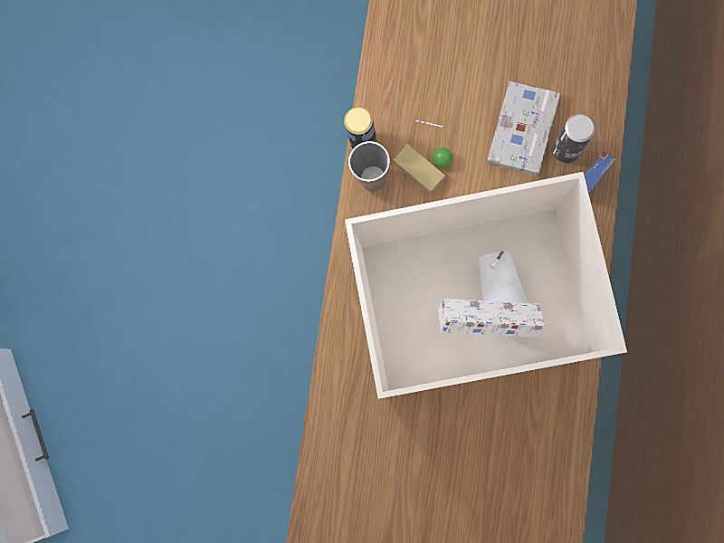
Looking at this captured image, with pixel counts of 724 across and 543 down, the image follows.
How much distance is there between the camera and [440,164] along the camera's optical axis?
1.417 meters

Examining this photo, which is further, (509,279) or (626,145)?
(626,145)

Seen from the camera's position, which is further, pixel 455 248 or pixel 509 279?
pixel 455 248

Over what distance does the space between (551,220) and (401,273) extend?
0.307 metres

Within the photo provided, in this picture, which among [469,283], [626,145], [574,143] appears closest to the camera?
[574,143]

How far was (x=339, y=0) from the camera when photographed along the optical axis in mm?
2224

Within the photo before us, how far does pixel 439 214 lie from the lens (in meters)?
1.276

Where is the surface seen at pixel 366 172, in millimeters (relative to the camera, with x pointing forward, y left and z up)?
(1453, -8, 197)

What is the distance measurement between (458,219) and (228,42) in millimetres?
1227

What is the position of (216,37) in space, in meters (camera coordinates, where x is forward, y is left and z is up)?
(2.239, 0.445, 0.717)

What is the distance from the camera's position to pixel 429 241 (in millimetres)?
1423

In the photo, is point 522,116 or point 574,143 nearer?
point 574,143

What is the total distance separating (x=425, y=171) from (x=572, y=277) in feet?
1.132

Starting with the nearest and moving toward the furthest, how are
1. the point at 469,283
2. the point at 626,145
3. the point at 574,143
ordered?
the point at 574,143 → the point at 469,283 → the point at 626,145

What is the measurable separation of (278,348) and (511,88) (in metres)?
1.018

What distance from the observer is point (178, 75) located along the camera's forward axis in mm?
2230

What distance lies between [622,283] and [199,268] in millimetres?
1202

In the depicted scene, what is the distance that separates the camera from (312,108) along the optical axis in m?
2.179

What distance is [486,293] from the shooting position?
52.62 inches

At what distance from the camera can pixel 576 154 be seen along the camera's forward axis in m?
1.373

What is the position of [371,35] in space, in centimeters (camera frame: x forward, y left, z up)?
(150.0, -2.0, 48.4)

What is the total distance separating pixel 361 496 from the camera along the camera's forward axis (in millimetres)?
1364

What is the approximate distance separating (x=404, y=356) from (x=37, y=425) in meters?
1.201
